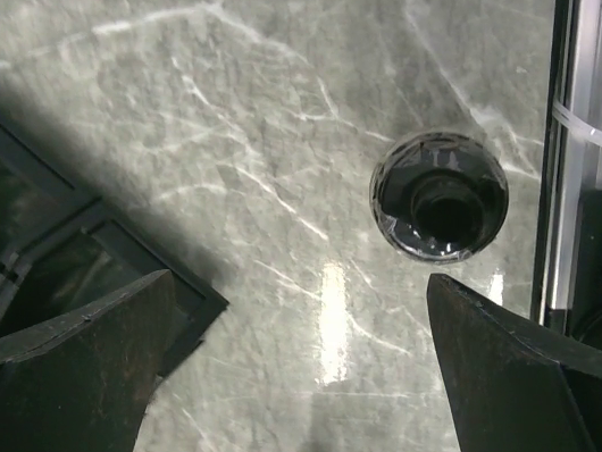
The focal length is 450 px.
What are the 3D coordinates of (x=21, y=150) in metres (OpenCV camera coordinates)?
(-0.201, -0.054, 0.325)

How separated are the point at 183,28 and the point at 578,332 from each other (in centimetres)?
33.2

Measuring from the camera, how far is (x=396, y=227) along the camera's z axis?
19.4cm

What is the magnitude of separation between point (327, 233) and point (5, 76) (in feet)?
0.93

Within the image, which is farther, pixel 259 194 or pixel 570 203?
pixel 259 194

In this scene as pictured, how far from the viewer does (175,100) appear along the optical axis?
326 millimetres

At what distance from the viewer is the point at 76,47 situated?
337mm

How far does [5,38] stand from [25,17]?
0.03 metres

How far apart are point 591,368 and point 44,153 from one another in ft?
1.17

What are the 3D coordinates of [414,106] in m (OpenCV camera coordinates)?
(0.073, -0.077, 0.287)

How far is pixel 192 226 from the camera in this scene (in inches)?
13.47

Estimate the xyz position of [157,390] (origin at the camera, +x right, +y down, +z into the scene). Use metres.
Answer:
(-0.122, 0.140, 0.380)

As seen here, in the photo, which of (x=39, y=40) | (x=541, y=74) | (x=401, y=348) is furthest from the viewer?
(x=39, y=40)

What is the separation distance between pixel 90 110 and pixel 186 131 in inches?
3.22

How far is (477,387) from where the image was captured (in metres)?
0.10

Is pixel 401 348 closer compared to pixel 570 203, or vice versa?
pixel 570 203

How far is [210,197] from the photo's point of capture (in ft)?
1.09

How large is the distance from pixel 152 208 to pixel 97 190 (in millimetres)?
50

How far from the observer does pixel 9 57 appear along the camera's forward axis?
13.89 inches

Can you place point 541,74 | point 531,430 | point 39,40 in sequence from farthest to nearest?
1. point 39,40
2. point 541,74
3. point 531,430

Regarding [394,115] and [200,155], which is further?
[200,155]

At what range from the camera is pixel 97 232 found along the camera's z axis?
0.31 metres

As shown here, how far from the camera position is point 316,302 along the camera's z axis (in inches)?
12.98
